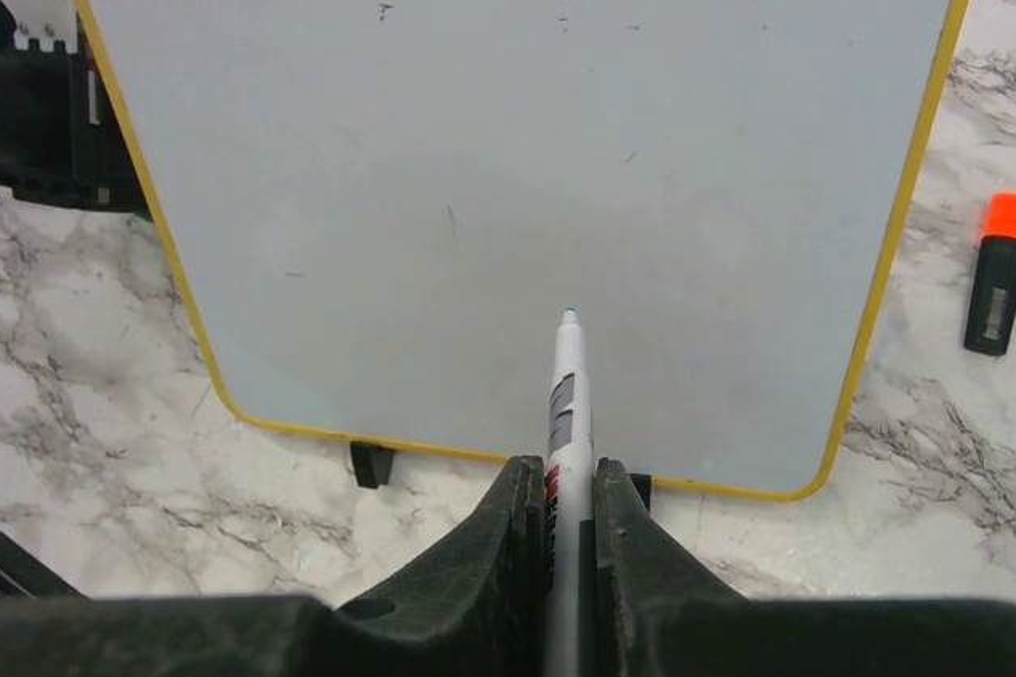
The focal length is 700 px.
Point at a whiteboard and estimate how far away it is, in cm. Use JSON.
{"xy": [445, 167], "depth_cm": 30.0}
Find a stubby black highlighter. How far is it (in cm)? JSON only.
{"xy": [1002, 255], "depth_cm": 42.1}
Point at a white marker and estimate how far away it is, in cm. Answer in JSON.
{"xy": [567, 664], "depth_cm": 10.8}
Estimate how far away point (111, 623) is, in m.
0.033
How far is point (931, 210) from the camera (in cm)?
45.1
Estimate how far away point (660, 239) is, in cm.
30.2
